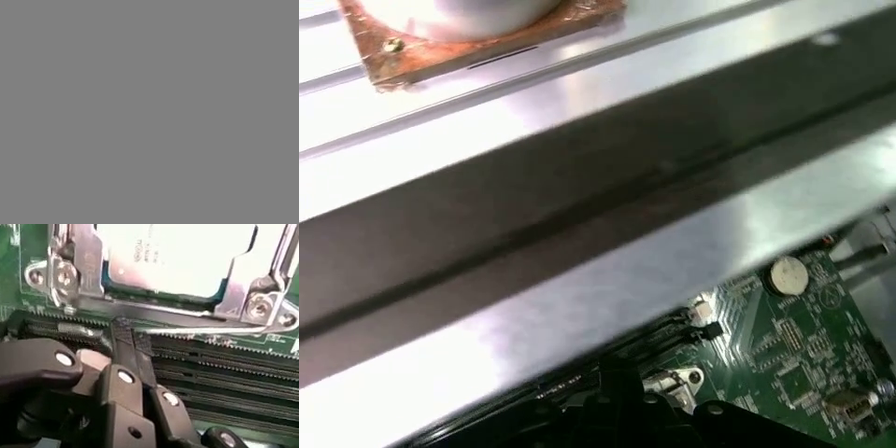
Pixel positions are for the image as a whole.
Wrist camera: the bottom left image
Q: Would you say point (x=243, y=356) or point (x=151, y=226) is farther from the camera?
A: Point (x=243, y=356)
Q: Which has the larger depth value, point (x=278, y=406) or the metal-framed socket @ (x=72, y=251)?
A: Point (x=278, y=406)
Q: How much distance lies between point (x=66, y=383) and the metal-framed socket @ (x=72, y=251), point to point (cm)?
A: About 5.9 cm
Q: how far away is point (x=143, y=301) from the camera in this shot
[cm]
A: About 15.6 cm
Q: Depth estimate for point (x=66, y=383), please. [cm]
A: About 10.6 cm
